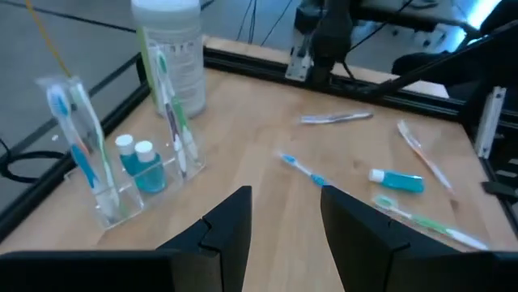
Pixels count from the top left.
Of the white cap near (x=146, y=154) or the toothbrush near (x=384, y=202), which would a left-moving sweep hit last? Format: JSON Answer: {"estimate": "the white cap"}
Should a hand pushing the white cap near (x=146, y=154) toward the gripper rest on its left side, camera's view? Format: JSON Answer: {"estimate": "yes"}
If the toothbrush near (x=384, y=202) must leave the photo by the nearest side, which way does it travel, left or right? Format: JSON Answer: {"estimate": "right"}
